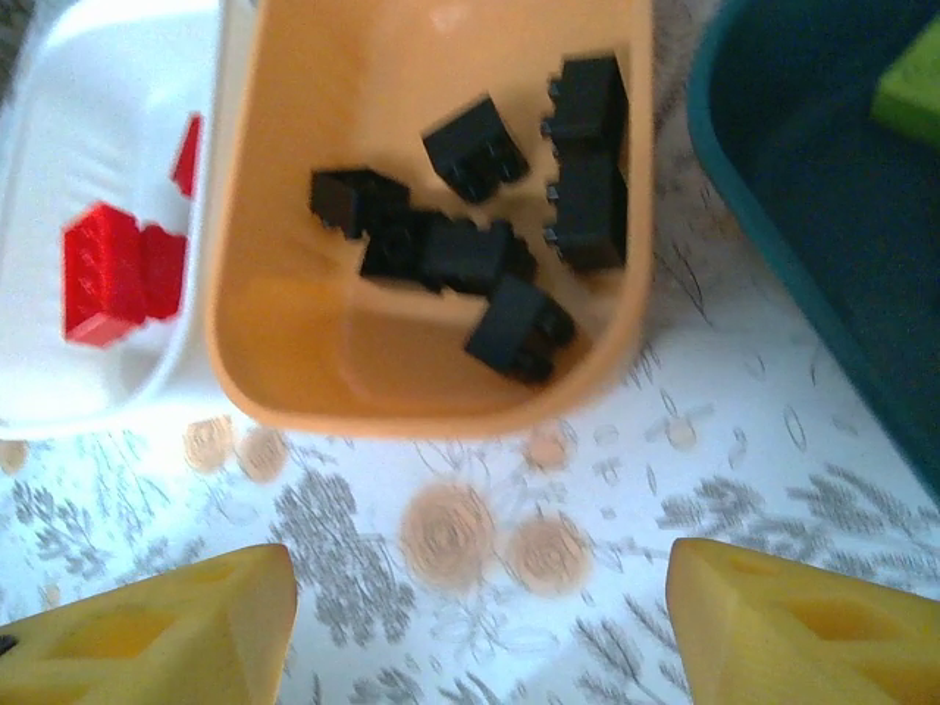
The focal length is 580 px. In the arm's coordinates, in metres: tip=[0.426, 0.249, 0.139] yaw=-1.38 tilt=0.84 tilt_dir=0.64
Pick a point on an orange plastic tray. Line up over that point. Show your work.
Orange plastic tray: pixel (295, 354)
Going straight down, the gripper lands at: (630, 546)
Gap right in the image ≈ -0.123 m
Gap up in the image ≈ 0.078 m
Image right, in the arm's axes = (cos(yaw), sin(yaw)) = (cos(-1.38), sin(-1.38)) = (0.190, -0.982)
Image up, in the arm's axes = (-sin(yaw), cos(yaw)) = (0.982, 0.190)
Move = gap right × image right + gap up × image up = -0.123 × (0.190, -0.982) + 0.078 × (0.982, 0.190) = (0.053, 0.136) m
New position = tip + move = (0.426, 0.249) + (0.053, 0.136) = (0.479, 0.385) m
Length of the move = √(0.053² + 0.136²) = 0.146 m
Lined up before moving (within 0.02 m)? 0.146 ≥ 0.02, so no
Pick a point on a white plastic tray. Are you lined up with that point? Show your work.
White plastic tray: pixel (88, 88)
Going straight down, the gripper lands at: (630, 546)
Gap right in the image ≈ -0.291 m
Gap up in the image ≈ 0.267 m
Image right, in the arm's axes = (cos(yaw), sin(yaw)) = (cos(-1.38), sin(-1.38)) = (0.190, -0.982)
Image up, in the arm's axes = (-sin(yaw), cos(yaw)) = (0.982, 0.190)
Move = gap right × image right + gap up × image up = -0.291 × (0.190, -0.982) + 0.267 × (0.982, 0.190) = (0.207, 0.336) m
New position = tip + move = (0.426, 0.249) + (0.207, 0.336) = (0.633, 0.585) m
Length of the move = √(0.207² + 0.336²) = 0.395 m
Lined up (within 0.02 m)? 0.395 ≥ 0.02, so no
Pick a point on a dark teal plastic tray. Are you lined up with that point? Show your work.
Dark teal plastic tray: pixel (793, 176)
Going straight down, the gripper lands at: (630, 546)
Gap right in the image ≈ 0.068 m
Gap up in the image ≈ 0.120 m
Image right, in the arm's axes = (cos(yaw), sin(yaw)) = (cos(-1.38), sin(-1.38)) = (0.190, -0.982)
Image up, in the arm's axes = (-sin(yaw), cos(yaw)) = (0.982, 0.190)
Move = gap right × image right + gap up × image up = 0.068 × (0.190, -0.982) + 0.120 × (0.982, 0.190) = (0.131, -0.044) m
New position = tip + move = (0.426, 0.249) + (0.131, -0.044) = (0.557, 0.205) m
Length of the move = √(0.131² + (-0.044)²) = 0.138 m
Lined up (within 0.02 m)? 0.138 ≥ 0.02, so no
